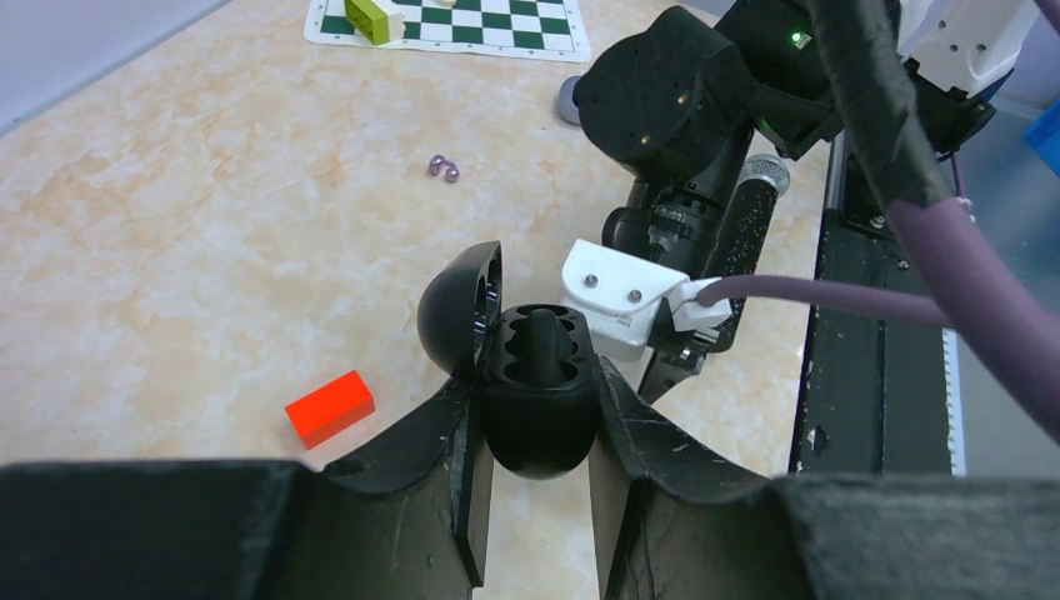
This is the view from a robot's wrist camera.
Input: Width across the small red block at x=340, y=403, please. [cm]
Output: Around 3.0 centimeters, I'd say.
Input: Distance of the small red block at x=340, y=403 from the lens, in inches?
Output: Roughly 13.8 inches from the viewpoint.
